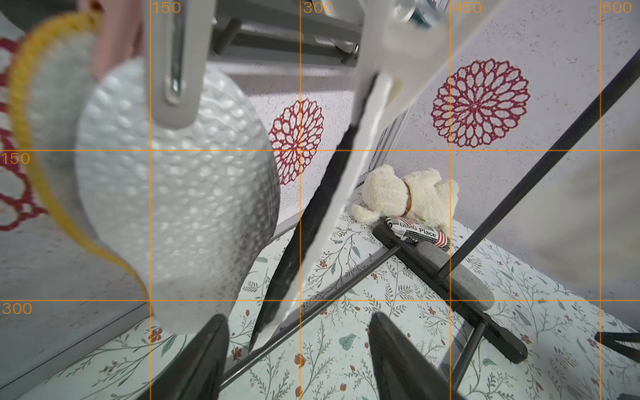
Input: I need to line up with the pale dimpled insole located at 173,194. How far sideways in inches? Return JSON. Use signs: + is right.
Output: {"right_in": -1.9}
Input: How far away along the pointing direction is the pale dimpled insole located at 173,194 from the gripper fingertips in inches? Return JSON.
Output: {"answer_in": 0.5}
